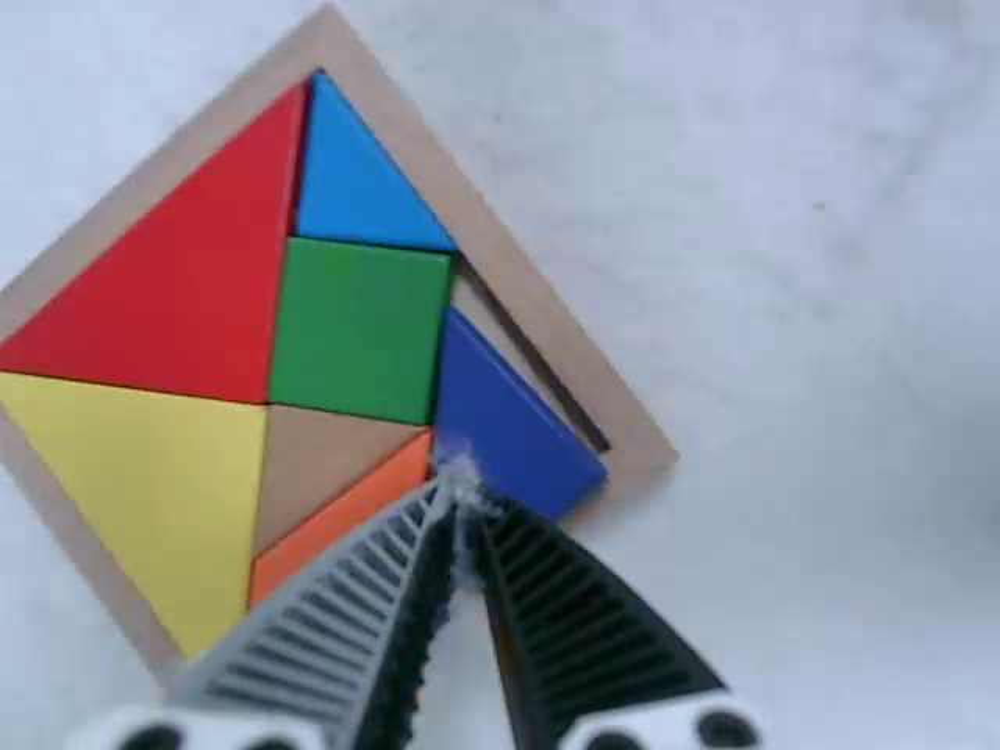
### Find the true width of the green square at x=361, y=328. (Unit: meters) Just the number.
0.035

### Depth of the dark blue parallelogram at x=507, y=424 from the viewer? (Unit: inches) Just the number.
5.6

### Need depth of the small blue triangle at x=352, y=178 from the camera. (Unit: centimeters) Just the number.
14.4

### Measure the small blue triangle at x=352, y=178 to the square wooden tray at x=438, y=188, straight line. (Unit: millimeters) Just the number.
18

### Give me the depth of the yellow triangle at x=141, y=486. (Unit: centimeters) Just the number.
15.4

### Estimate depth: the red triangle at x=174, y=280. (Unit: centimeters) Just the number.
15.1

